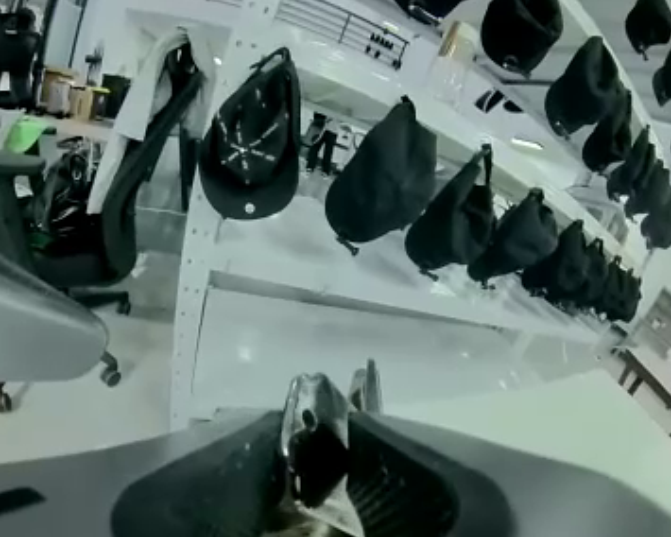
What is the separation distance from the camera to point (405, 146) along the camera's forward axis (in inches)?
15.68

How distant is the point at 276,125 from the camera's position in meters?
0.373

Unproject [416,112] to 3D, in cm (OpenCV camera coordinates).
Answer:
(13.9, -26.2, 43.9)

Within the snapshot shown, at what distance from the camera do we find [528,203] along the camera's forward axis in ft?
1.872

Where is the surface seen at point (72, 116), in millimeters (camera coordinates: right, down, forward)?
(-3912, -2335, 3004)

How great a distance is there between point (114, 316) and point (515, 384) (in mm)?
2100

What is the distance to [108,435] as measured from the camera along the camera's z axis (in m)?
0.638

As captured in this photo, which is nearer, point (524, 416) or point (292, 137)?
point (292, 137)

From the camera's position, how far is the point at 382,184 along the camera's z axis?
0.399 metres

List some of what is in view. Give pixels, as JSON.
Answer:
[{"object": "metal clip", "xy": [314, 413]}]

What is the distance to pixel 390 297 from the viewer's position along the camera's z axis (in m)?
0.627

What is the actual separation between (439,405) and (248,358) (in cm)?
81.3

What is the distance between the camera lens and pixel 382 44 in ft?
16.833

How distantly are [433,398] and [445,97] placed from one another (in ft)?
3.686

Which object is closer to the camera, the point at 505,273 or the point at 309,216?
the point at 505,273

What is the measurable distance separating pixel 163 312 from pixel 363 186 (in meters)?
1.171

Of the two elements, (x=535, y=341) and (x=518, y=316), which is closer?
(x=518, y=316)

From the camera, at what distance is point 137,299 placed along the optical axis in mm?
1146
